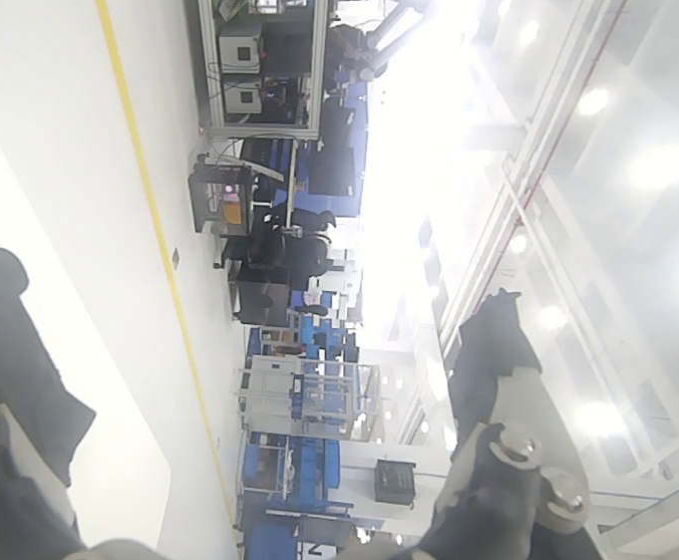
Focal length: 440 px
At what distance from the camera does the surface at (306, 506) appear? Answer in a sentence.

The depth at the surface at (306, 506) is 534 cm.

At what distance from the camera does the surface at (420, 215) appear? Answer in a sentence.

The depth at the surface at (420, 215) is 675 cm.

At what distance from the camera does the surface at (88, 162) appear? Answer in a sentence.

The depth at the surface at (88, 162) is 163 cm.

